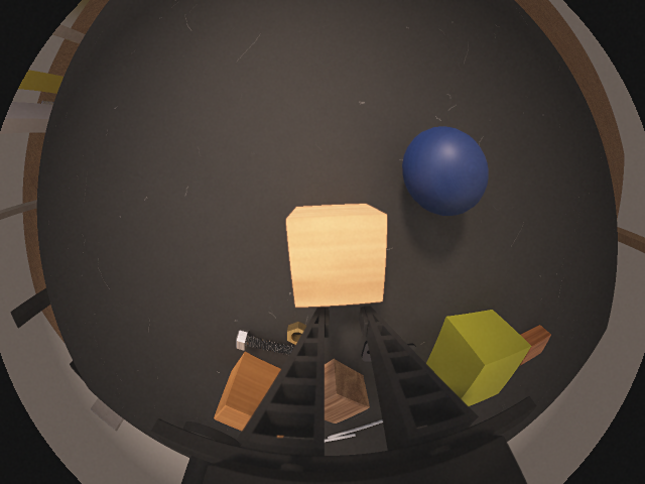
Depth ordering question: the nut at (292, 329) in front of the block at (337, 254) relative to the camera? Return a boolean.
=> False
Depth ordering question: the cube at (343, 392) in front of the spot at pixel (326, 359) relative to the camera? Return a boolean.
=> True
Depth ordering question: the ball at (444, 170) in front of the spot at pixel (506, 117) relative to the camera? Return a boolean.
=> True
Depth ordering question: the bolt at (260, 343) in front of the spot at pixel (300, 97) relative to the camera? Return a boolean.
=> False
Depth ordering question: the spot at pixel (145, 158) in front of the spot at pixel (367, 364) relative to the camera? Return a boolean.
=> True
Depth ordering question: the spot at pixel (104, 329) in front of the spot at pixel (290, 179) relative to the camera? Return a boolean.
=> False
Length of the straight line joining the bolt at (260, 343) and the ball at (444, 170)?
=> 132mm
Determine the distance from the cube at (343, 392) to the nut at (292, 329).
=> 51mm
